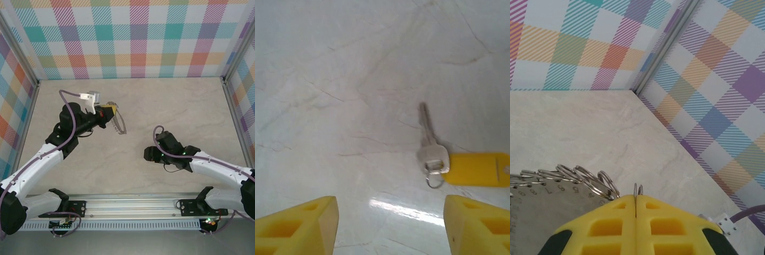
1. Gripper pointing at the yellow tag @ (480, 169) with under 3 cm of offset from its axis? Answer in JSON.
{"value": false}
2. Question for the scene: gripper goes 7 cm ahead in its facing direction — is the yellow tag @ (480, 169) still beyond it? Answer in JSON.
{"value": false}
